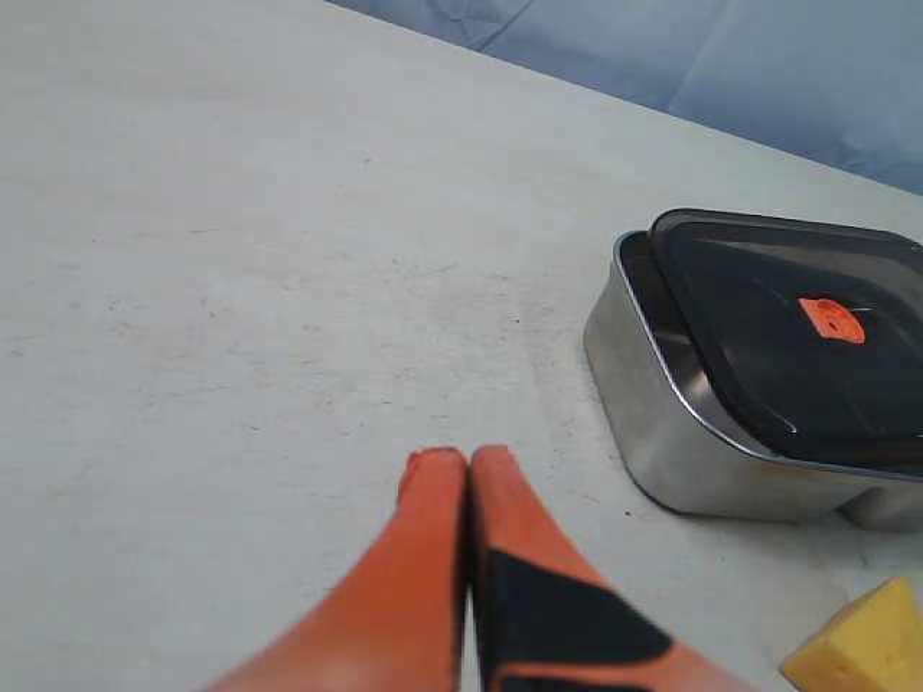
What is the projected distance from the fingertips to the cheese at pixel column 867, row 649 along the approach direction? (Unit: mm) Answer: 108 millimeters
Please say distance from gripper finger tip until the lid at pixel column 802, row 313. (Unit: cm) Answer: 25 centimeters
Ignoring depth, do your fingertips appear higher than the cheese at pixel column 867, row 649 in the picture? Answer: Yes
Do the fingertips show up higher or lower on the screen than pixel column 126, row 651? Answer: Higher
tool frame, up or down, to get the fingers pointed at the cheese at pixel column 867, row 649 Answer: Down
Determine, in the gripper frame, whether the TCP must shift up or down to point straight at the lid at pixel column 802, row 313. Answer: Down
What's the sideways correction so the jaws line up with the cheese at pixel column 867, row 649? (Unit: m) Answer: Right 0.15 meters
